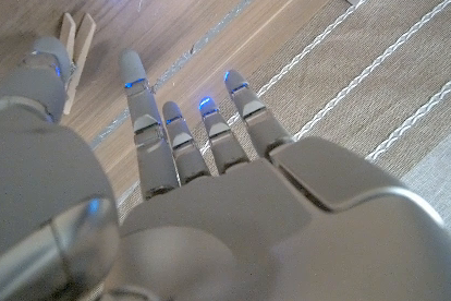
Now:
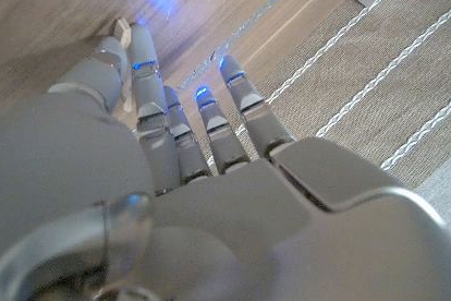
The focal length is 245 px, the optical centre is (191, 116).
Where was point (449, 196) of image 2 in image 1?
[427, 190]
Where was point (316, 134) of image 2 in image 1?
[302, 130]
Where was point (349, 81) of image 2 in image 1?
[334, 77]
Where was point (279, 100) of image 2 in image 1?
[266, 96]
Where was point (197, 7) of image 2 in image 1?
[170, 0]
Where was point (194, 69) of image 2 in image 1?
[173, 62]
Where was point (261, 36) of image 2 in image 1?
[243, 31]
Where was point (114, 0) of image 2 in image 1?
out of view
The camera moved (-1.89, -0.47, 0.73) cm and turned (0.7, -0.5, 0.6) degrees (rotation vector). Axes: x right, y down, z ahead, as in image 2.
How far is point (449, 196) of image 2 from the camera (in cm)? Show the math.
In image 1: (427, 190)
Lens distortion: small, but non-square pixels can throw off triangulation
Estimated depth ≈ 38.5 cm
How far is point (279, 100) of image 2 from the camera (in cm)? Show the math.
In image 1: (266, 96)
Lens distortion: small
Corrected for the turn = (266, 96) rotated by (-0.7, 0.5, -0.6) degrees = (268, 98)
Shift in x = 268 - 279 = -11 px
Pixels from centre = 268 - 191 = 77 px
Depth = (focal length × move right - pixels from centre × move ahead) / shift = (245 × (-1.89) - 77 × 0.73) / (-11) = (-463.05 - 56.21) / (-11) = -519.26 / (-11) = 47.2 cm
